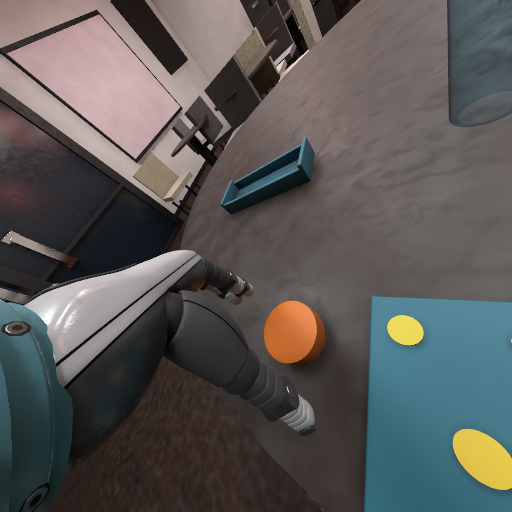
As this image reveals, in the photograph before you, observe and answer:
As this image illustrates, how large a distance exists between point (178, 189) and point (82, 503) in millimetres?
2813

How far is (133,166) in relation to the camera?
323.7 cm

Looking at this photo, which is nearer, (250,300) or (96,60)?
(250,300)

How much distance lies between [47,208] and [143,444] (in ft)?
8.159

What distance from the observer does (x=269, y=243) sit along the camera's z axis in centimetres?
29.4

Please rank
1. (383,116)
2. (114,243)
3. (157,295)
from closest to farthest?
(157,295) → (383,116) → (114,243)

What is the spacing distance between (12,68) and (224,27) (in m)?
3.809

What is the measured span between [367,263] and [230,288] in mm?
132

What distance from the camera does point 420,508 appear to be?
9.7cm

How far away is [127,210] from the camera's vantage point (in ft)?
8.910

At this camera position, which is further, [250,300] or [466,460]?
[250,300]

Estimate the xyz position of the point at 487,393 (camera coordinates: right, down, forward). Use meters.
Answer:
(0.122, 0.072, 0.102)

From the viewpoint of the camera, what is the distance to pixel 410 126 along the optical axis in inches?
9.41

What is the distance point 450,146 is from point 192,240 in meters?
0.474

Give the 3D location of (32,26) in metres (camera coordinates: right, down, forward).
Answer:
(-2.933, -3.012, 2.545)

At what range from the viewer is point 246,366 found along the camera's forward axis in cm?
9.2

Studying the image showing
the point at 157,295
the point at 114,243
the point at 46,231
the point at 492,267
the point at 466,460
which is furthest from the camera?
the point at 114,243

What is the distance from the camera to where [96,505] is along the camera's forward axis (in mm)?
1273

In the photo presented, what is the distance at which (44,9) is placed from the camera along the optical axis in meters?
2.665

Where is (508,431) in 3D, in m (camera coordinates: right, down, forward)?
(0.121, 0.084, 0.093)

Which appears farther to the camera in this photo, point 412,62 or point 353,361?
point 412,62

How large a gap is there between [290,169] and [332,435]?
35.8cm

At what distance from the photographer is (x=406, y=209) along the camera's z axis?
0.188 meters
